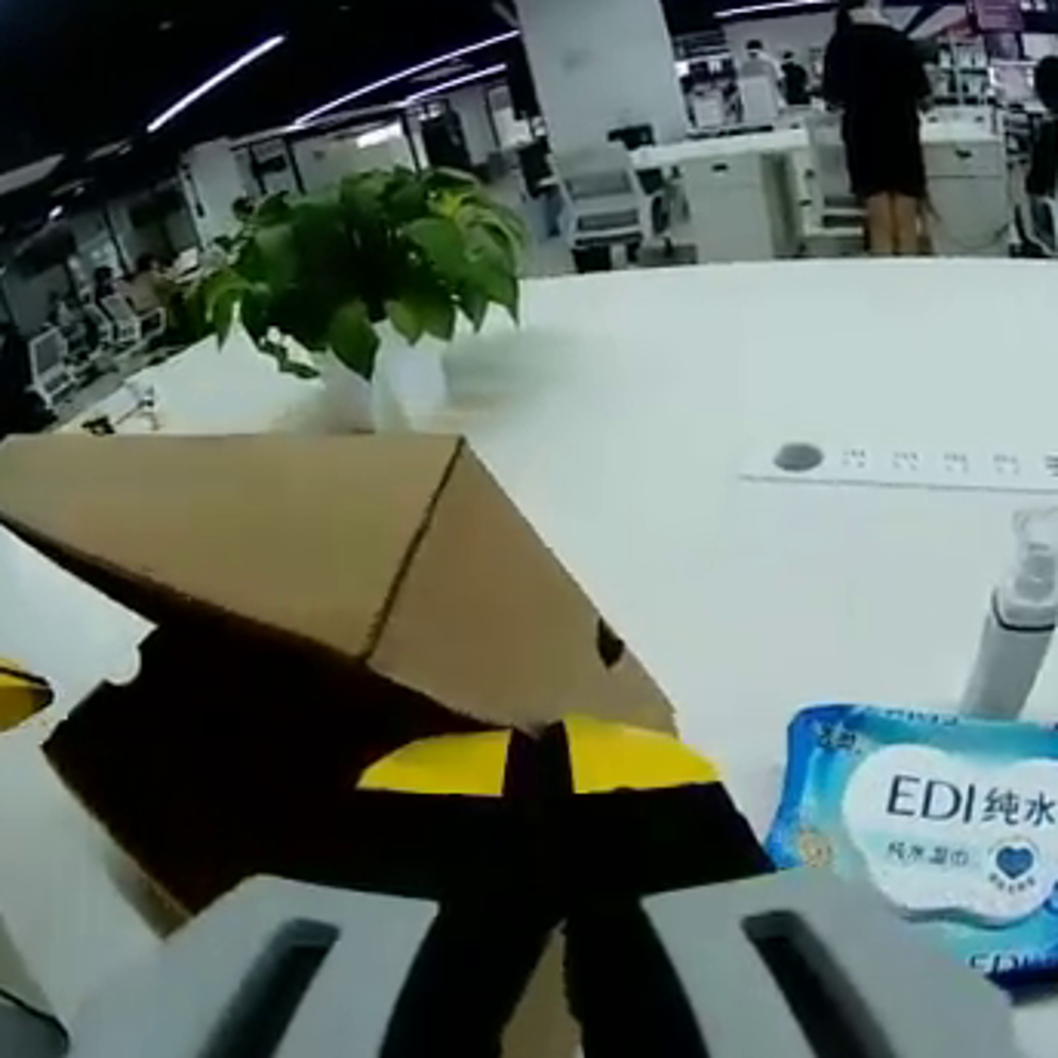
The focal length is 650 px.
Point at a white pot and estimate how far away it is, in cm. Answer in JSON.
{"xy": [401, 395], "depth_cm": 71.7}
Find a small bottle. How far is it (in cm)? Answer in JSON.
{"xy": [1022, 616], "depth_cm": 19.3}
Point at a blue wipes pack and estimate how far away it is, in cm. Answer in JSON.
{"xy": [1010, 835], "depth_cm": 15.7}
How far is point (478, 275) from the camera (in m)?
0.658
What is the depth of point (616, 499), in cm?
49.8
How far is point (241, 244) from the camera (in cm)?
62.4
